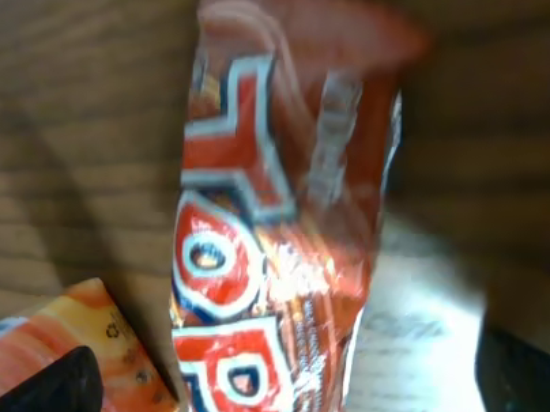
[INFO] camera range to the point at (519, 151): 8.1 cm
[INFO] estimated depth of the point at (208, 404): 10.2 cm
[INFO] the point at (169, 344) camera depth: 13.9 cm
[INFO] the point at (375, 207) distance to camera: 8.3 cm
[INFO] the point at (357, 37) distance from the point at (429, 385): 8.0 cm
